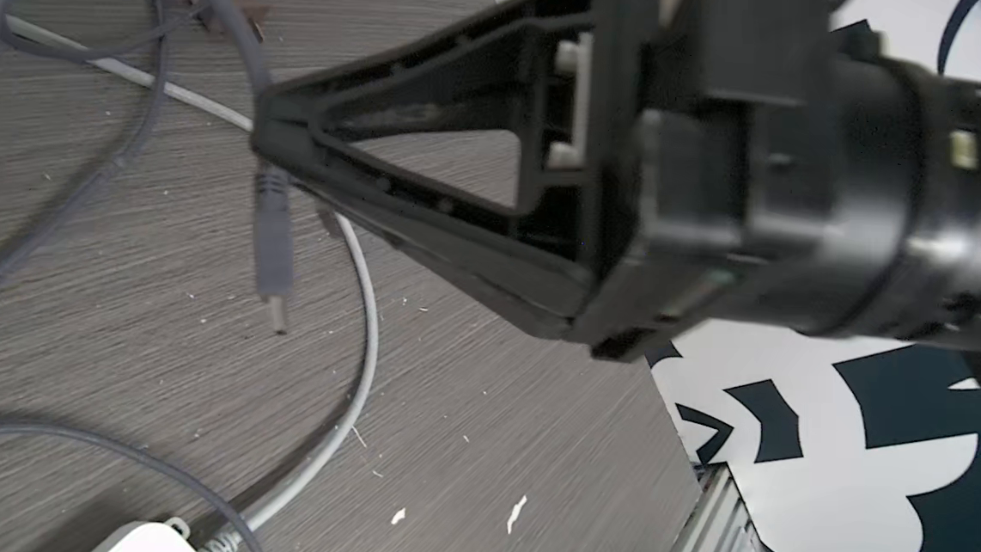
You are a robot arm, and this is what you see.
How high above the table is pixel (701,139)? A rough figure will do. 0.30 m
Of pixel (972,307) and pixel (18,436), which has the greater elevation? Pixel (972,307)
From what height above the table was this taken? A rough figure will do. 0.32 m
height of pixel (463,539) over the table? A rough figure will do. 0.00 m
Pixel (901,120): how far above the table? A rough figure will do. 0.32 m
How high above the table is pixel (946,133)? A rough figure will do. 0.32 m
